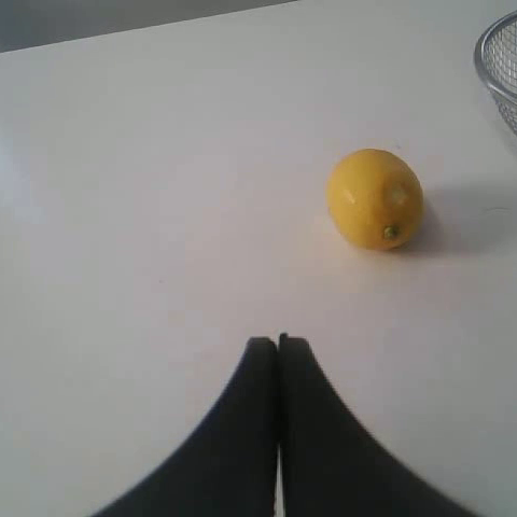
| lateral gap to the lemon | 0.06 meters right |
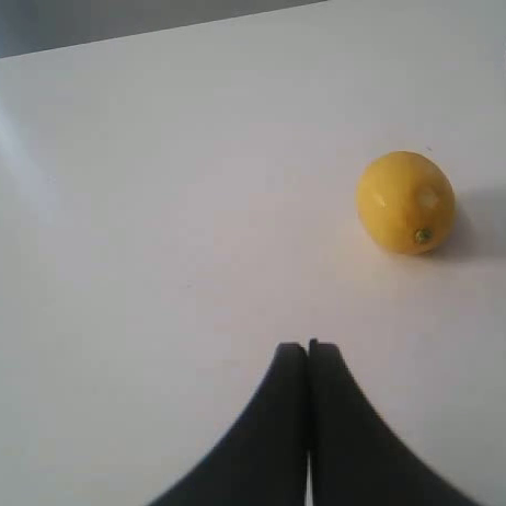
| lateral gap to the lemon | 0.06 meters right |
